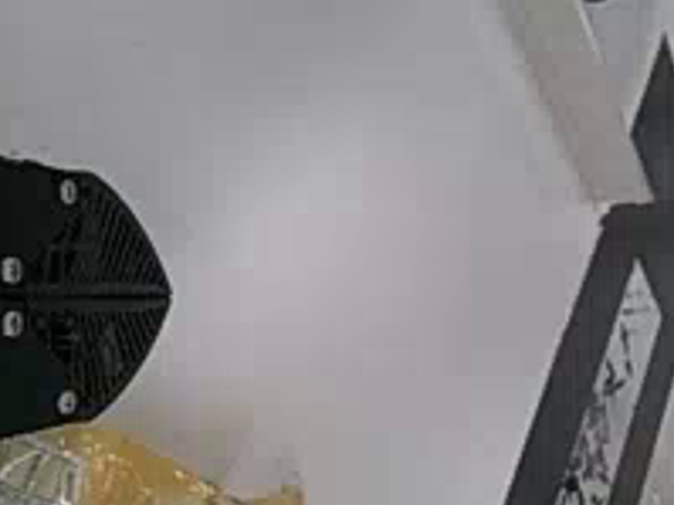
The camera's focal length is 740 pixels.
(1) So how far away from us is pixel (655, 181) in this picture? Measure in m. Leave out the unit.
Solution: 2.790
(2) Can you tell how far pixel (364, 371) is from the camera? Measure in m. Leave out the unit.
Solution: 0.379
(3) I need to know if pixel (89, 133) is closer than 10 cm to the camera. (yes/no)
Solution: No
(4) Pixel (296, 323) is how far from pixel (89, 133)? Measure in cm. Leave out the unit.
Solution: 12.6
